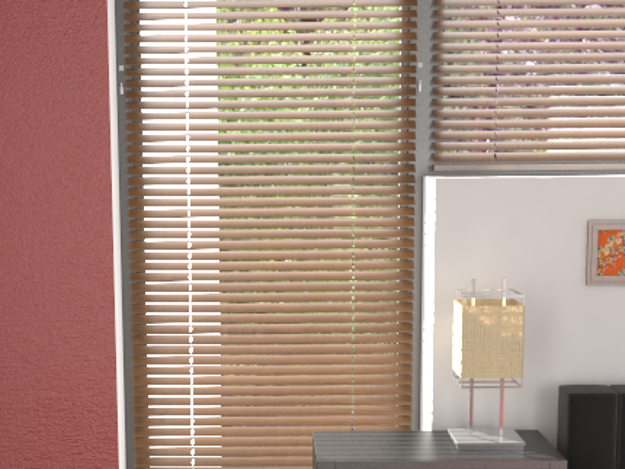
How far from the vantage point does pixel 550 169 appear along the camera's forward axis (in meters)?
4.26

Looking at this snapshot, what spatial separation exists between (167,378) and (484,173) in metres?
1.25

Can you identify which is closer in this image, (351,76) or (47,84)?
(47,84)

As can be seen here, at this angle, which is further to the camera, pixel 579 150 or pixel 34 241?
pixel 579 150

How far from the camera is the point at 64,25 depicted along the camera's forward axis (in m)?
4.02

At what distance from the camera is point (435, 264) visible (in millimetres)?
4004

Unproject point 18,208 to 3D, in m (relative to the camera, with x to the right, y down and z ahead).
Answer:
(-0.93, -0.08, 4.05)

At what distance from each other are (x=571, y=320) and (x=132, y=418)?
1.48m

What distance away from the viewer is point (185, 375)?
4.27 meters

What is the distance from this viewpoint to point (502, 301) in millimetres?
3809

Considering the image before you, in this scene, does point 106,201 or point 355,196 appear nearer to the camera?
point 106,201

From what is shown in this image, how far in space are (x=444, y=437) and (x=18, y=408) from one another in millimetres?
1364

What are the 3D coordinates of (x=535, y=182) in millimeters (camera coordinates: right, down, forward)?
(678, -155, 3999)

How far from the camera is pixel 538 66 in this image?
4269 millimetres

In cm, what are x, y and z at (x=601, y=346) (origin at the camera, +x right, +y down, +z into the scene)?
(90, 35, 404)

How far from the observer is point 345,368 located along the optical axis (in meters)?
4.30

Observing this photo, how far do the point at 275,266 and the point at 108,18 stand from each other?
0.95m

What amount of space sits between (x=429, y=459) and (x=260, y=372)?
855 mm

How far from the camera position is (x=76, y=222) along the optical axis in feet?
13.3

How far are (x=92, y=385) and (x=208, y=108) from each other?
0.97 meters

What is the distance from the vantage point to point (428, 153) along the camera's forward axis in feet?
14.1
